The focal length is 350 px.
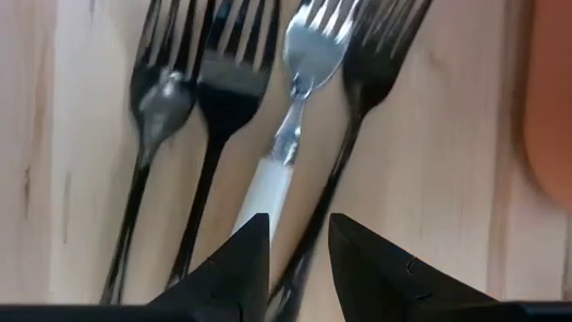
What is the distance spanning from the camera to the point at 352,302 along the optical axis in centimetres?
8.7

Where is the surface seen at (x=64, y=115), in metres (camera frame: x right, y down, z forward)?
(-0.074, -0.015, 0.116)

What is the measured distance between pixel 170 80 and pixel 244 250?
0.239 feet

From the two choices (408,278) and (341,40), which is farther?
(341,40)

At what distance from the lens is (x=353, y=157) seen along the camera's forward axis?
143 millimetres

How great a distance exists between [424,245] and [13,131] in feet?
0.520

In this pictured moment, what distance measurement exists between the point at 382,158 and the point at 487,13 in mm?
78

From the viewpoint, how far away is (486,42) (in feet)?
0.509

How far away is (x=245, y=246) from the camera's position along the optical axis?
3.15 inches

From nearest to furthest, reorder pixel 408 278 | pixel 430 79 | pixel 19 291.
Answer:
pixel 408 278 → pixel 19 291 → pixel 430 79

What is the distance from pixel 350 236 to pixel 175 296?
4.6 cm

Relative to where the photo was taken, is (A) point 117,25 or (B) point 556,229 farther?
(B) point 556,229

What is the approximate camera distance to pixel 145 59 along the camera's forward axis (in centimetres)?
12.2

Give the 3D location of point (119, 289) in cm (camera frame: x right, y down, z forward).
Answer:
(-5.9, 4.5, 12.2)

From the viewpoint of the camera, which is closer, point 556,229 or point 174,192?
point 174,192

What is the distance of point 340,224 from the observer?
9.8 cm

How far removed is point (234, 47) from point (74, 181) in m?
0.072

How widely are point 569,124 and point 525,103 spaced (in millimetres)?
25

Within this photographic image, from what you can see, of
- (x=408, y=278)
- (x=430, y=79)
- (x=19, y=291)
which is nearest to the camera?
(x=408, y=278)

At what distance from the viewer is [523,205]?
0.523ft

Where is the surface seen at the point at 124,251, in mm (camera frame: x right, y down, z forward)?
(-57, 32, 122)

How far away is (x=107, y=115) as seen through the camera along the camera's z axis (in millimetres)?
119

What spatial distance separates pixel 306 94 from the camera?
136 millimetres
